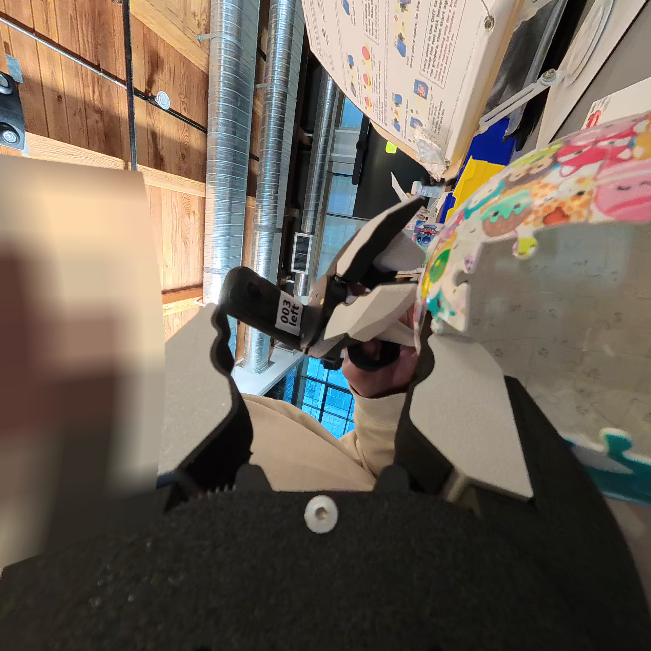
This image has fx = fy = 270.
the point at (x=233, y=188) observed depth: 284.4 cm
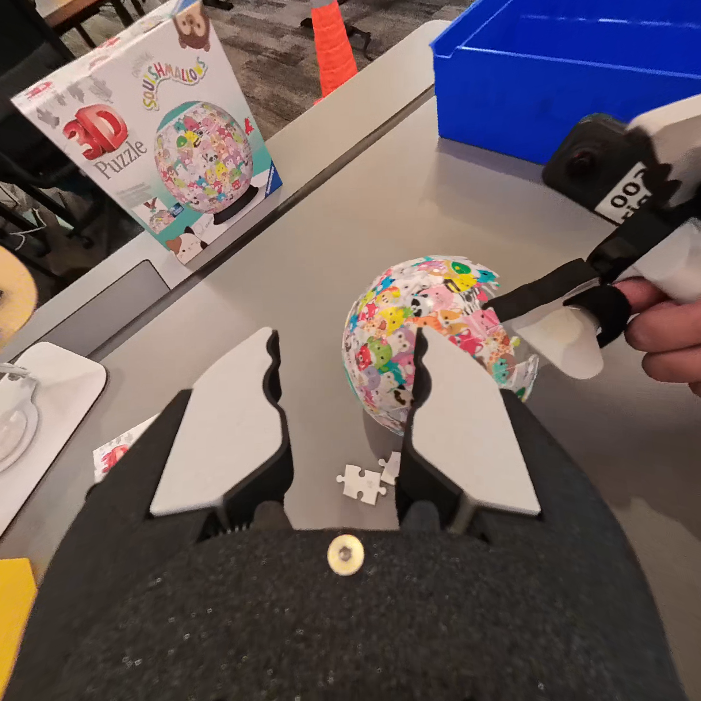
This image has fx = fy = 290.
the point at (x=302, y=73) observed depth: 201.0 cm
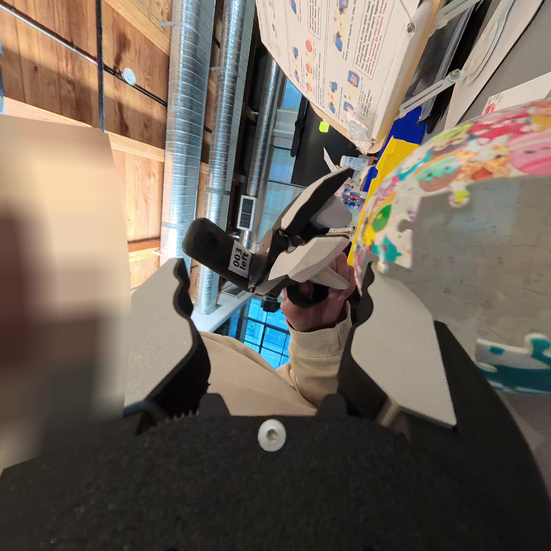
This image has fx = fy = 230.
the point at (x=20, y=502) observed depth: 4.3 cm
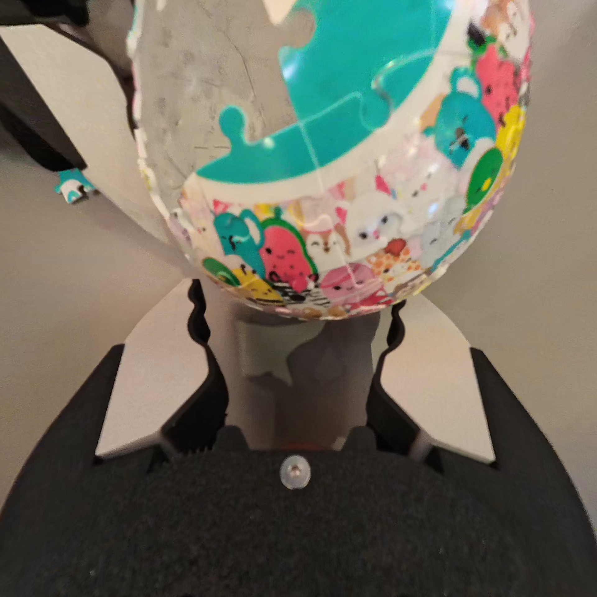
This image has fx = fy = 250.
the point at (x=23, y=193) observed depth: 18.8 cm
